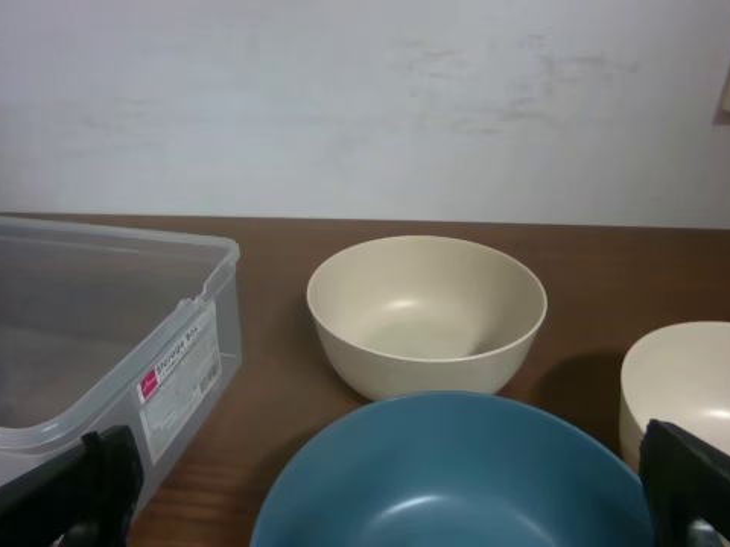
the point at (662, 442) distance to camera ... 8.6 cm
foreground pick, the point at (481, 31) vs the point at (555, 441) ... The point at (555, 441)
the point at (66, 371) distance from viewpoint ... 37.9 cm
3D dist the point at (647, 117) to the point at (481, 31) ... 21.6 cm
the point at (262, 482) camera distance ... 29.2 cm
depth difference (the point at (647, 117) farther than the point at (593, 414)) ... 21.6 cm
